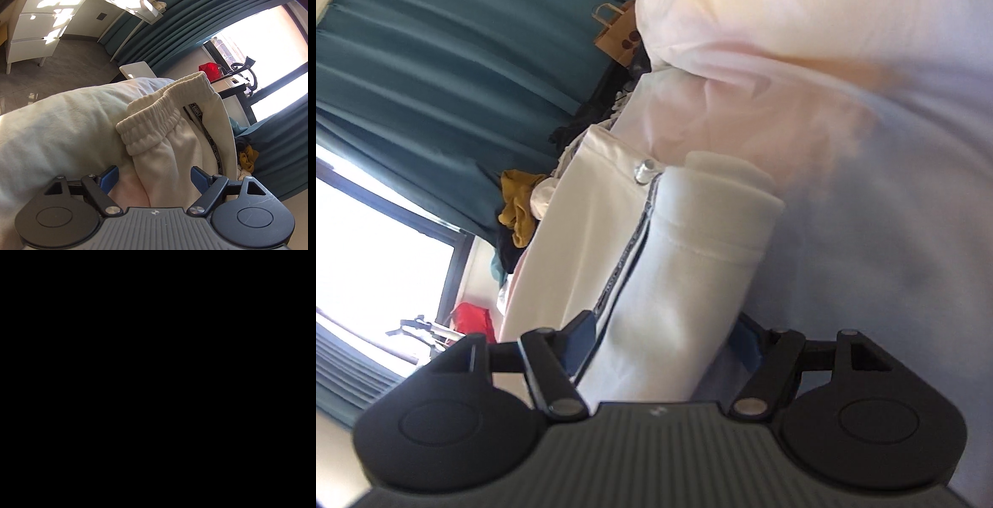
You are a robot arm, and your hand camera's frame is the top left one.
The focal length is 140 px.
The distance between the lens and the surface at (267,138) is 126 centimeters.
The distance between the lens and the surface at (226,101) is 142 centimeters.
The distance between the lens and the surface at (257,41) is 110 centimeters.
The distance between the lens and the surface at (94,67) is 129 centimeters.
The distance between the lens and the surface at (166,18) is 120 centimeters.
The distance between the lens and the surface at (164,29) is 128 centimeters.
